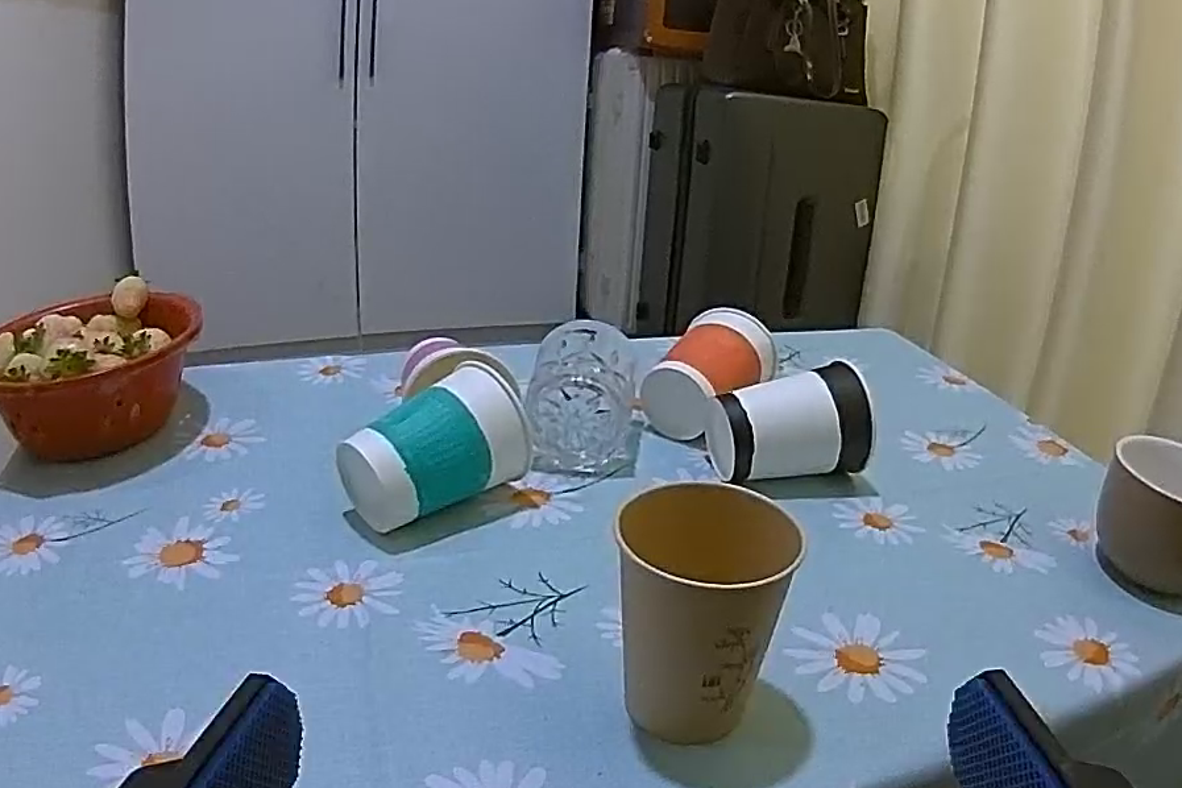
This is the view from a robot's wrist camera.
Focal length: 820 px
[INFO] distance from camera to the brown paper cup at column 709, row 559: 32.6 cm
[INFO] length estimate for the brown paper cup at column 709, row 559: 10.1 cm
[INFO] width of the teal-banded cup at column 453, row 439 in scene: 6.2 cm
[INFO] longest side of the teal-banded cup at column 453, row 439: 10.6 cm
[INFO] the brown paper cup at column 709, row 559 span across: 5.7 cm
